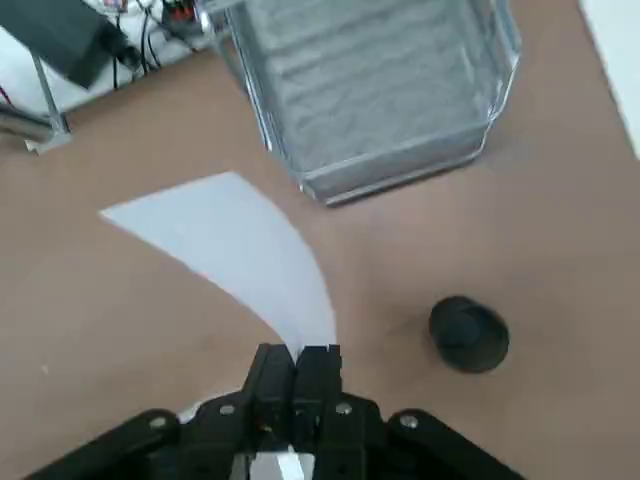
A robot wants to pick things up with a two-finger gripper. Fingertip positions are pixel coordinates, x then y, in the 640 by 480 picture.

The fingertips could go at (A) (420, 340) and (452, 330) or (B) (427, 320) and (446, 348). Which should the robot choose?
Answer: A

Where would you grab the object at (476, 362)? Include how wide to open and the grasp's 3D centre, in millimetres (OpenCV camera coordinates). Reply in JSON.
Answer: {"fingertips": [[458, 380], [465, 343]], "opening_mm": 51, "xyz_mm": [186, 159, 517]}

